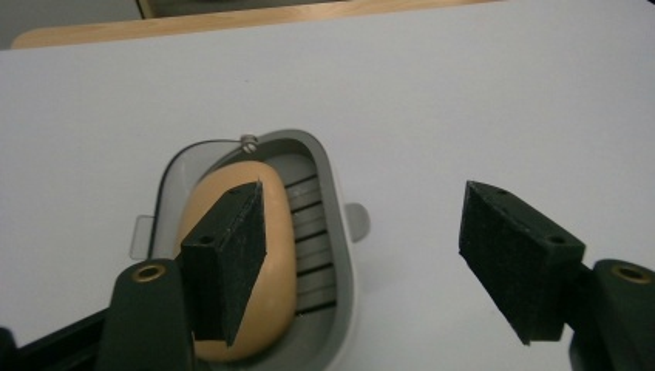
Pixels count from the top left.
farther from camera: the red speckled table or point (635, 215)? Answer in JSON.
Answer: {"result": null}
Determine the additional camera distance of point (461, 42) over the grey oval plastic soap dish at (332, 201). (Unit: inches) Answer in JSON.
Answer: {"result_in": 7.7}
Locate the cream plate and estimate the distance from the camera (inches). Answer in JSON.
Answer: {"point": null, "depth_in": null}
